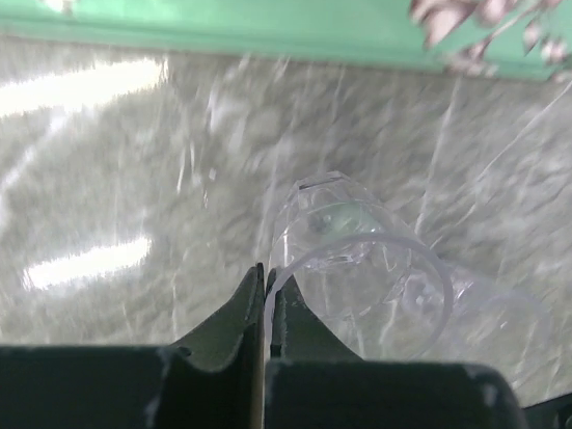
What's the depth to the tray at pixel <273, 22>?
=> The camera is 22.3 cm from the tray at pixel <273, 22>.
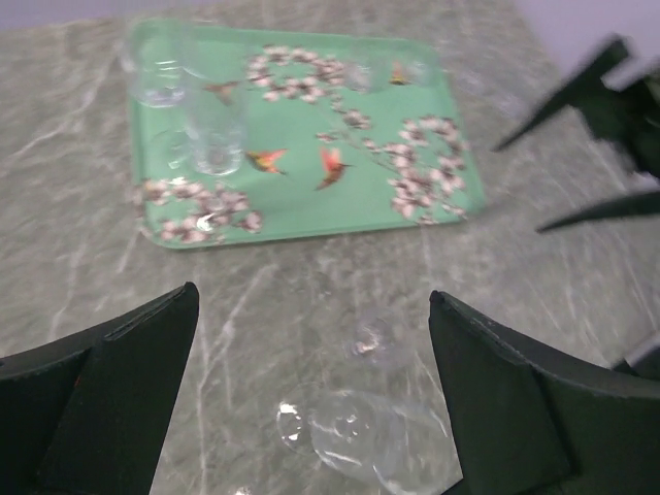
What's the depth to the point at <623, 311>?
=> The camera is 59.1 cm from the point at <623, 311>.
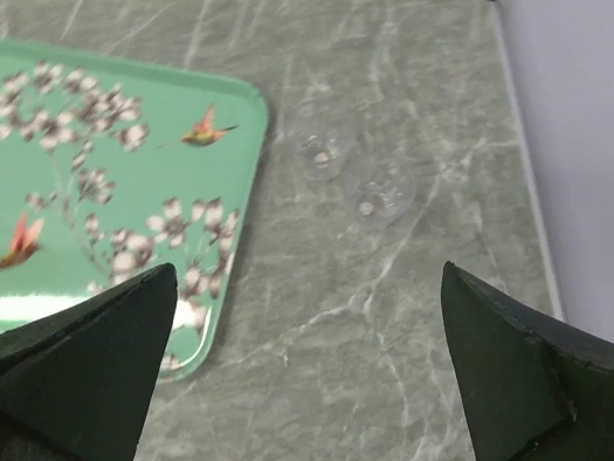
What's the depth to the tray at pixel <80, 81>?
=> The camera is 50.0 cm from the tray at pixel <80, 81>.
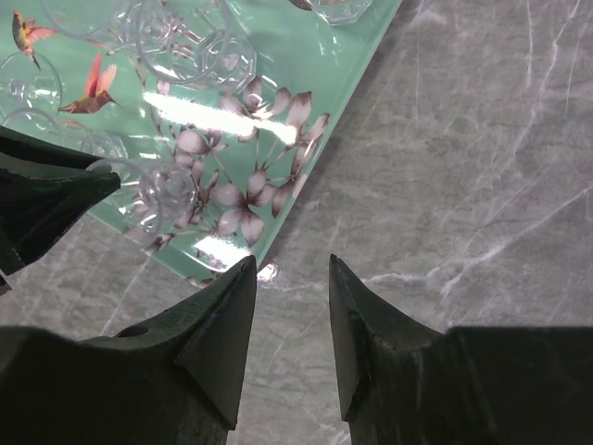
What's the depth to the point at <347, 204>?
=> The camera is 28.5 cm from the point at <347, 204>.
